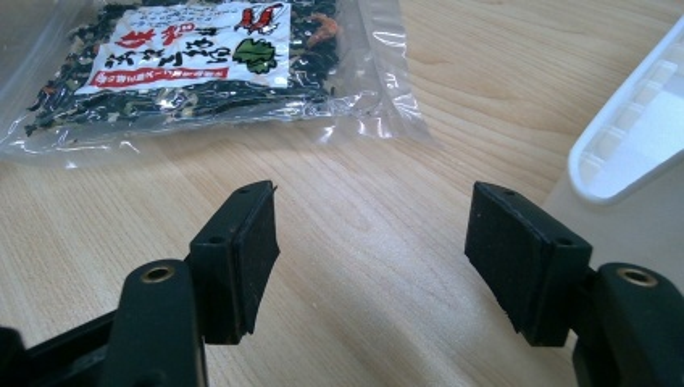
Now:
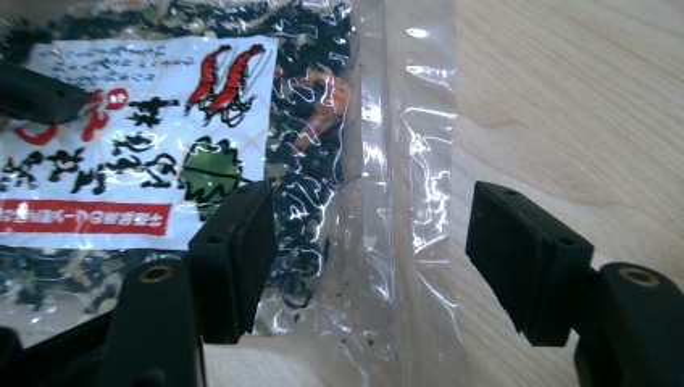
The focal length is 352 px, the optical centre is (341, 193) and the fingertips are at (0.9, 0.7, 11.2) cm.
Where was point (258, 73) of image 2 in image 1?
[280, 14]
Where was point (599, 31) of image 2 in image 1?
[494, 23]
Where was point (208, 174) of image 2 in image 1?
[253, 54]
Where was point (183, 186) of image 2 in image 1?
[236, 59]
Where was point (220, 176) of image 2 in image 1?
[260, 54]
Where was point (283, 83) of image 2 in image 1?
[296, 18]
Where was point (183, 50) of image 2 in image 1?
[229, 7]
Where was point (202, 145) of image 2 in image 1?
[247, 42]
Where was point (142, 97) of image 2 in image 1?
[204, 26]
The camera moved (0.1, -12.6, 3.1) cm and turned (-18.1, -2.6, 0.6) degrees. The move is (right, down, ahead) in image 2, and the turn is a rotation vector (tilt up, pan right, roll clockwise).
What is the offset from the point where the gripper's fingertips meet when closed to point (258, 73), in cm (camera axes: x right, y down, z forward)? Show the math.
Match in image 1: (280, 14)
Lens distortion: small
With the camera's turn undone = (280, 14) rotated by (18.1, 2.6, -0.6) degrees = (280, -156)
Shift in y = -156 − 73 = -229 px
Pixels from centre = -156 − 193 = -349 px
Depth = (focal length × move down − pixels from centre × move ahead) ÷ shift = (352 × (-12.6) − (-349) × 3.1) ÷ (-229) = (-4435.2 − (-1081.9)) ÷ (-229) = -3353.3 ÷ (-229) = 14.6 cm
Right of the camera = (x − centre x) × depth ÷ focal length = (258 − 341) × 14.6 ÷ 352 = -3.4 cm
Down from the camera = (y − centre y) × depth ÷ focal length = (73 − 193) × 14.6 ÷ 352 = -5.0 cm
From the fingertips = (right, down, depth) − fingertips = (-3.4, -5.0, 14.6) − (0.9, 0.7, 11.2) = (-4.3, -5.7, 3.4) cm
Would the fingertips close on that exact spot? no
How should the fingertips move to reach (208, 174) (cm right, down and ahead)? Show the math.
Match in image 1: (253, 54)
Lens distortion: small
With the camera's turn undone = (253, 54) rotated by (18.1, 2.6, -0.6) degrees = (251, -95)
Shift in y = -95 − 174 = -269 px
Pixels from centre = -95 − 193 = -288 px
Depth = (focal length × move down − pixels from centre × move ahead) ÷ shift = (352 × (-12.6) − (-288) × 3.1) ÷ (-269) = (-4435.2 − (-892.8)) ÷ (-269) = -3542.4 ÷ (-269) = 13.2 cm
Right of the camera = (x − centre x) × depth ÷ focal length = (208 − 341) × 13.2 ÷ 352 = -5.0 cm
Down from the camera = (y − centre y) × depth ÷ focal length = (174 − 193) × 13.2 ÷ 352 = -0.7 cm
From the fingertips = (right, down, depth) − fingertips = (-5.0, -0.7, 13.2) − (0.9, 0.7, 11.2) = (-5.9, -1.4, 2.0) cm
Would the fingertips close on that exact spot? no
